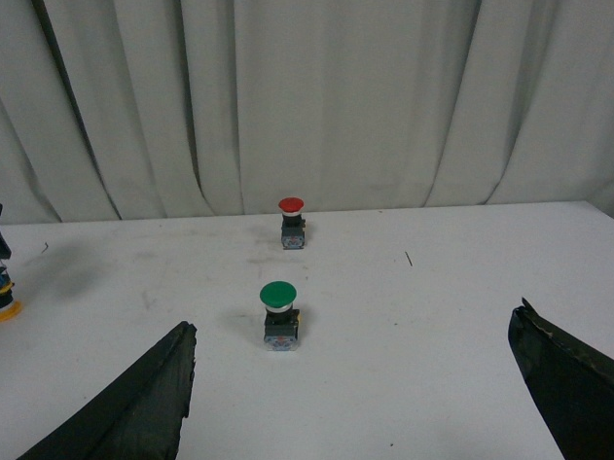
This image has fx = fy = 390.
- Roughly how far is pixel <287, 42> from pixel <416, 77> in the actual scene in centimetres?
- about 19.6 cm
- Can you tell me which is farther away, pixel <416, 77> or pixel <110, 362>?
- pixel <416, 77>
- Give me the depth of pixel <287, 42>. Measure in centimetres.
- about 53.7 cm
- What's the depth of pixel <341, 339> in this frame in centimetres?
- about 44.6 cm
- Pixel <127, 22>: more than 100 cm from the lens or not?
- nope
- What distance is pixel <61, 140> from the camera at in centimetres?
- about 60.8 cm
